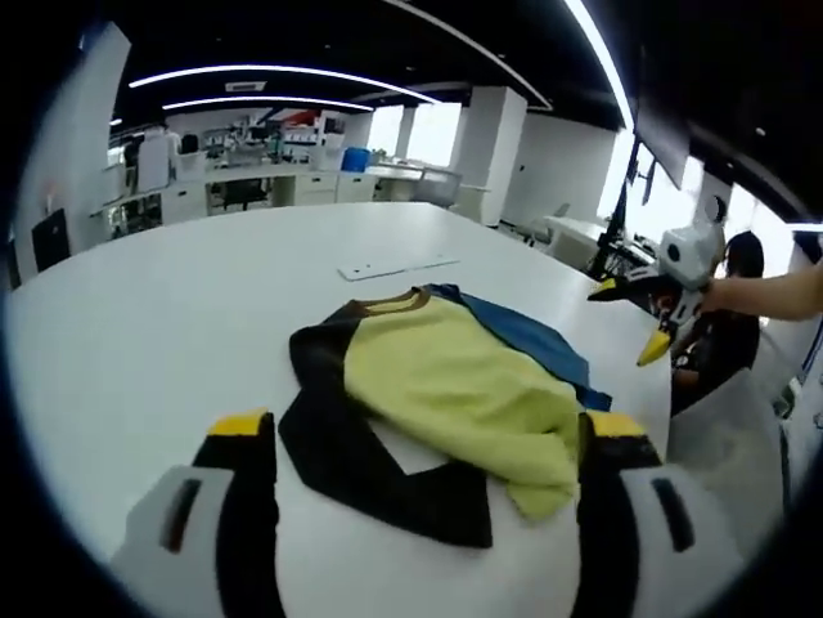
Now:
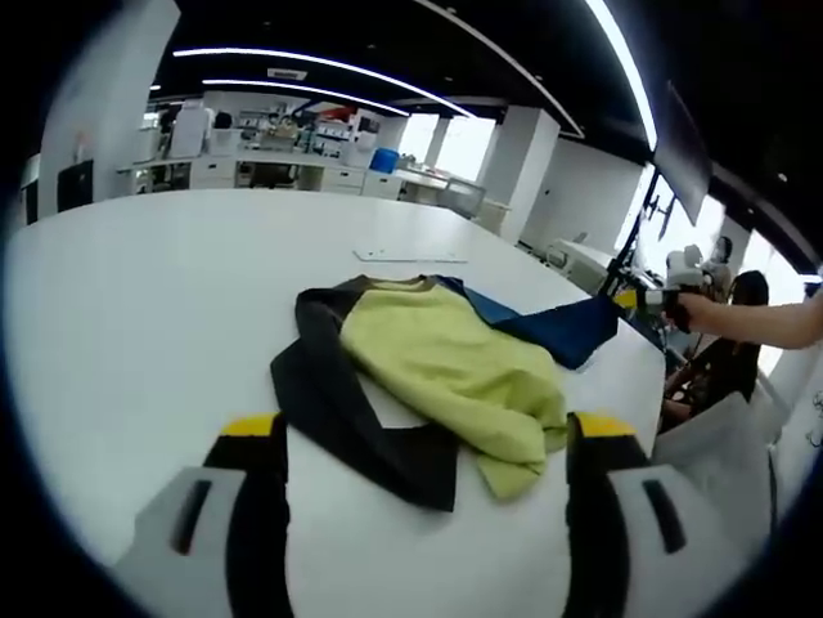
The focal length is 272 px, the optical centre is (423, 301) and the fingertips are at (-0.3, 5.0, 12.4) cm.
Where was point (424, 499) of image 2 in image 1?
[457, 538]
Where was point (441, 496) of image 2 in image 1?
[475, 533]
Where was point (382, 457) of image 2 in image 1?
[406, 503]
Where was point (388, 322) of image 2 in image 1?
[389, 352]
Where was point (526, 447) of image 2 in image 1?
[553, 469]
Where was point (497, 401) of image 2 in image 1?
[516, 424]
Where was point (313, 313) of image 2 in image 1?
[310, 359]
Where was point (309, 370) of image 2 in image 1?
[316, 423]
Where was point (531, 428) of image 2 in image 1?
[555, 448]
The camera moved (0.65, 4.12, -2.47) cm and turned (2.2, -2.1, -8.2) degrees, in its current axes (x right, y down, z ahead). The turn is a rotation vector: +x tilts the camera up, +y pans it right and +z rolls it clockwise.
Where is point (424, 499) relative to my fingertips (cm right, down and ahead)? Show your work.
Match in image 1: (457, 538)
Lens distortion: too large to triangulate
Estimated depth: about 15.4 cm
Right of the camera: about 0.1 cm
Down from the camera: about 14.0 cm
From the fingertips = (right, down, depth) - fingertips = (0.1, 14.0, 15.4) - (-0.3, 5.0, 12.4) = (0.4, 9.0, 3.0) cm
Between the fingers? no
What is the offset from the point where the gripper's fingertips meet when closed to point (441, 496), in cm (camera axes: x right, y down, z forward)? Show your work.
Match in image 1: (475, 533)
Lens distortion: too large to triangulate
Estimated depth: about 15.9 cm
Right of the camera: about 1.3 cm
Down from the camera: about 14.1 cm
From the fingertips = (right, down, depth) - fingertips = (1.3, 14.1, 15.9) - (-0.3, 5.0, 12.4) = (1.6, 9.1, 3.5) cm
Between the fingers? no
